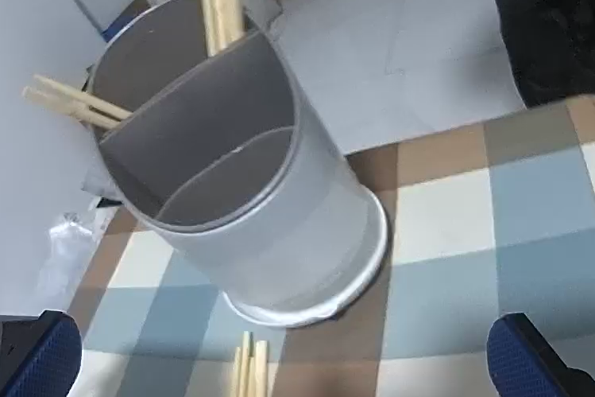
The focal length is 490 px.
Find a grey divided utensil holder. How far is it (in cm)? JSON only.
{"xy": [231, 172], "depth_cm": 24.0}
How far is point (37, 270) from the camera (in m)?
1.094
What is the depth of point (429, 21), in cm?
129.2
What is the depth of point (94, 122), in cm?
25.6
